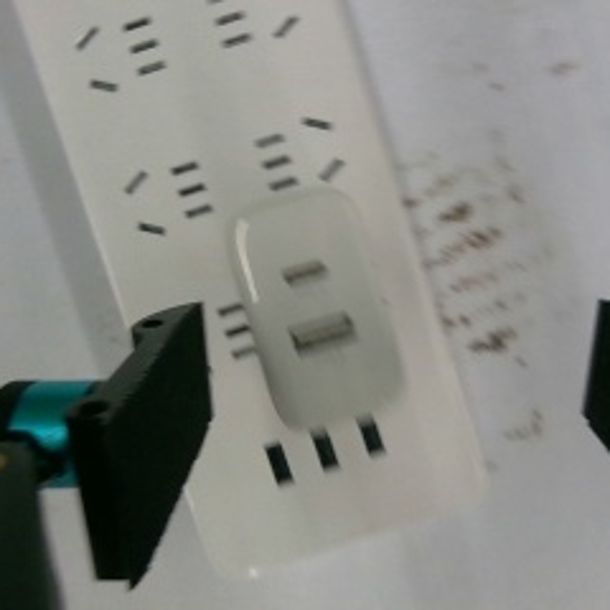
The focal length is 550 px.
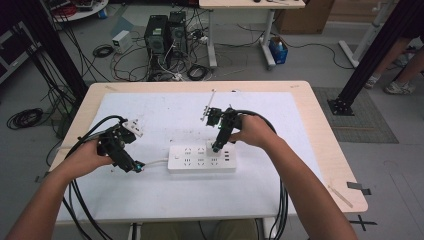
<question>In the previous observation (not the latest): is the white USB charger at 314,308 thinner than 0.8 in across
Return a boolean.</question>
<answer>false</answer>
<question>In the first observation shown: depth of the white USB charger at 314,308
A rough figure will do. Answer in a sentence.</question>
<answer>Seen from the camera, the white USB charger at 314,308 lies at a depth of 6 in.</answer>
